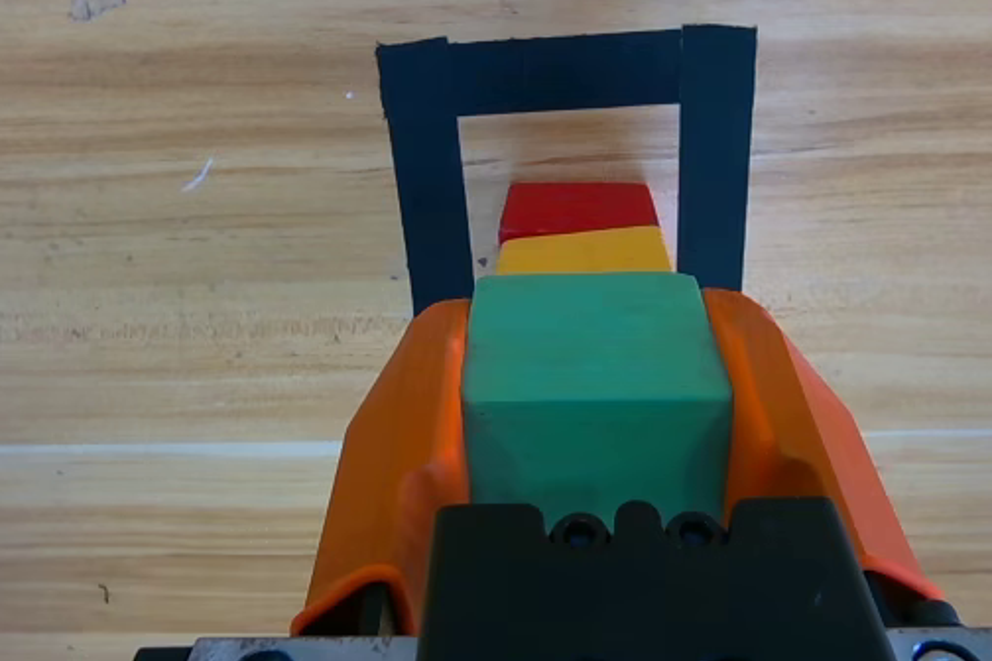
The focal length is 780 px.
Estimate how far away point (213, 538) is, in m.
0.287
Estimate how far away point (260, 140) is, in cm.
22.4
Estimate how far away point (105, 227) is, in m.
0.238
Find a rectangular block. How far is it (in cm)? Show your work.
Position in the image: (593, 384)
Edge pixels: (463, 403), (730, 395)
Size in the image = √((730 − 463)² + (403 − 395)²) = 267 px
True size ≈ 3.9 cm
Distance = focal length × true size / size in the image = 780 × 3.9 / 267 = 11.4 cm
